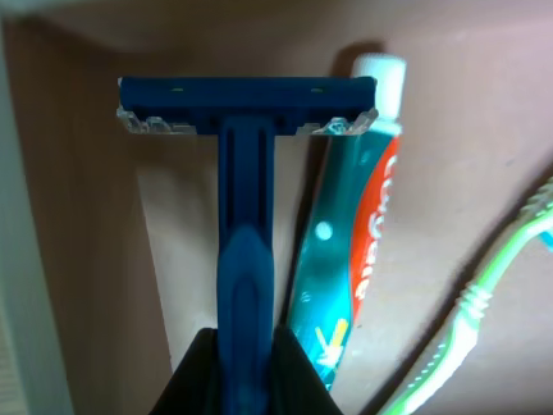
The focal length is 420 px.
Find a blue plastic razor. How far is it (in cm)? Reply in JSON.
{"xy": [248, 110], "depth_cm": 8.0}
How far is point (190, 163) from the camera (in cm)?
14.7
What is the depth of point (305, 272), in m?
0.14
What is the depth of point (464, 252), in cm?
15.2
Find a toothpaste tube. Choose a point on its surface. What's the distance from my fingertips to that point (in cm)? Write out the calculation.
Where the fingertips would meet: at (230, 348), depth ≈ 9.5 cm
Toothpaste tube: at (346, 224), depth ≈ 13.6 cm
Ahead = object depth - fingertip depth = 13.6 - 9.5 = 4.1 cm
Right of the fingertips ≈ 3.7 cm
Down from the fingertips ≈ -2.6 cm
Straight-line distance = √(ahead² + right² + down²) = √(4.1² + 3.7² + (-2.6)²) = 6.1 cm
